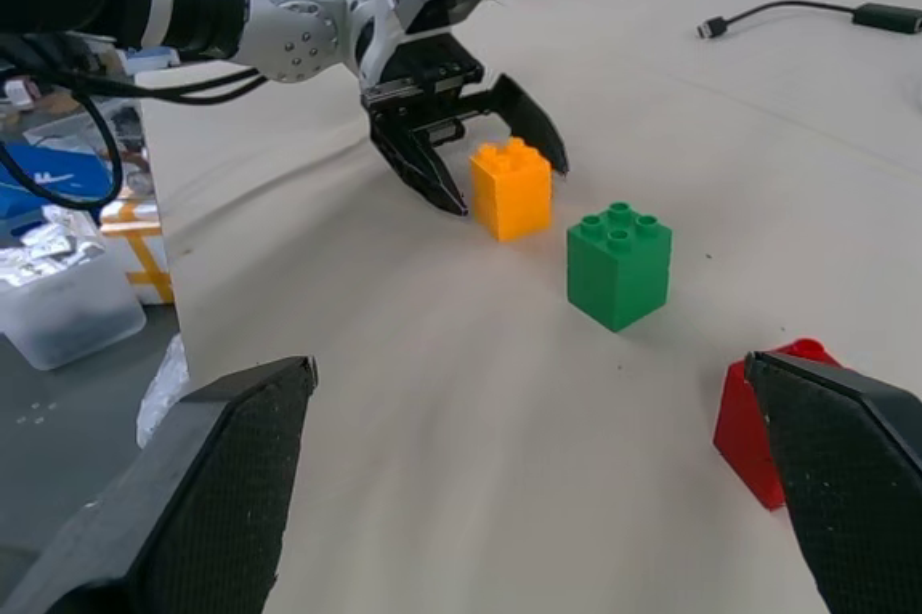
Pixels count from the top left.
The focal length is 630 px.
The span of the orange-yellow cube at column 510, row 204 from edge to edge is 0.040 meters.
